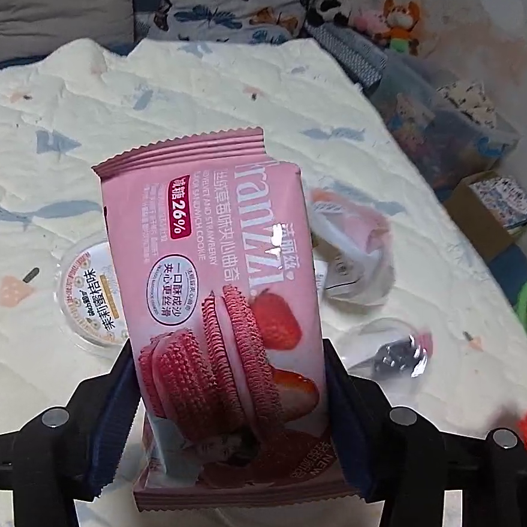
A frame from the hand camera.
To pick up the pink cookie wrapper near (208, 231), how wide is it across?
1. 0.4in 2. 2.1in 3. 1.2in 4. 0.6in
2.

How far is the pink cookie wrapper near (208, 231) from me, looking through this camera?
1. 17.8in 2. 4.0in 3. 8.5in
2.

